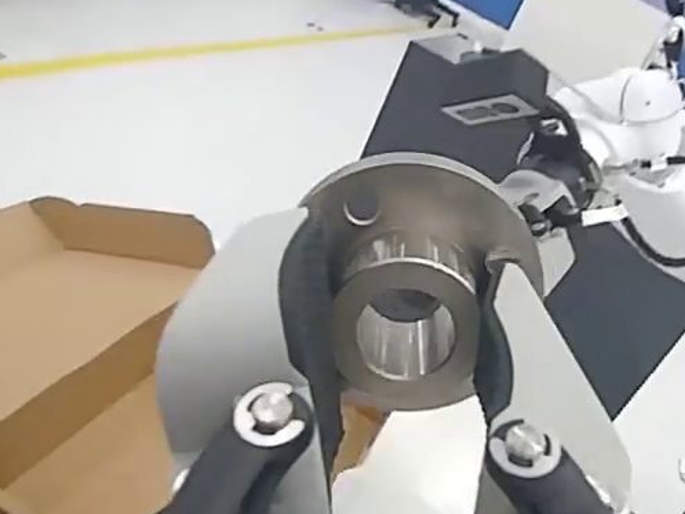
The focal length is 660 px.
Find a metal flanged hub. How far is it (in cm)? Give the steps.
Pixel: (416, 230)
Edge pixels: (406, 155), (457, 400)
Size in the image = sqrt((457 - 406)**2 + (400 - 155)**2) = 250 px
Physical size ~ 5.0 cm
Depth = focal length * physical size / size in the image = 660 * 5.0 / 250 = 13.2 cm
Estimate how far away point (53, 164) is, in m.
2.070
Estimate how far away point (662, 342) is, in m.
1.310
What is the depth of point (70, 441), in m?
0.509
